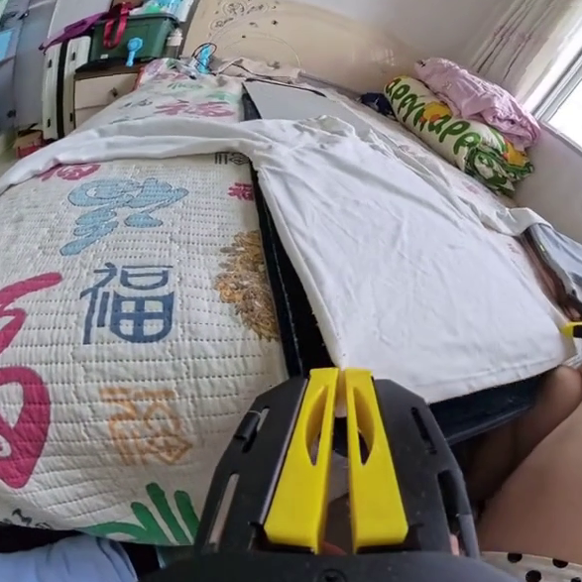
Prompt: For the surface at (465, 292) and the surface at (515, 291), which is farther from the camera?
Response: the surface at (515, 291)

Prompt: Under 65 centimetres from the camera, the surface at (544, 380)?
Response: yes

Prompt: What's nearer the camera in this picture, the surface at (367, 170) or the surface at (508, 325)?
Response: the surface at (508, 325)

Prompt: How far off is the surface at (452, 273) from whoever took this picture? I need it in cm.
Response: 42.9 centimetres

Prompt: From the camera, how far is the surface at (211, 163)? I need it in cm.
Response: 52.1 centimetres

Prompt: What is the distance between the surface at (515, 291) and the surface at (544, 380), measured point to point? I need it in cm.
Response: 19.7 centimetres

